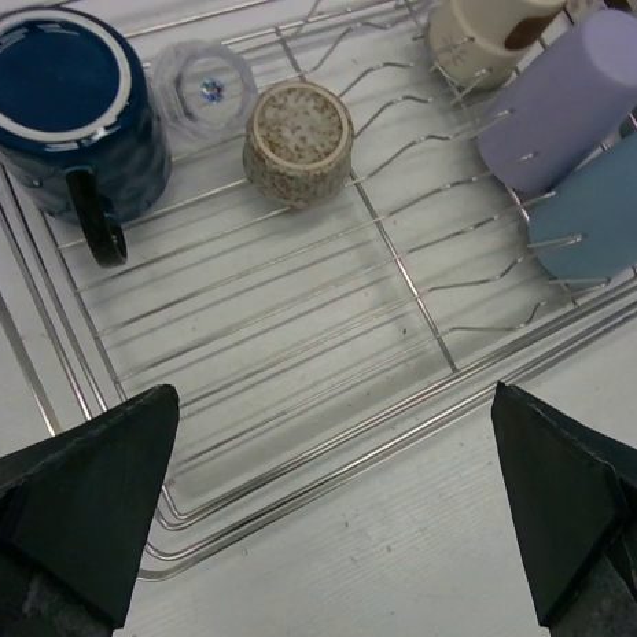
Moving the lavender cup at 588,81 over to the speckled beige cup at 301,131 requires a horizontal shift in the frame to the left.
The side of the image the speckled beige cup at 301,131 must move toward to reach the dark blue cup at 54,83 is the left.
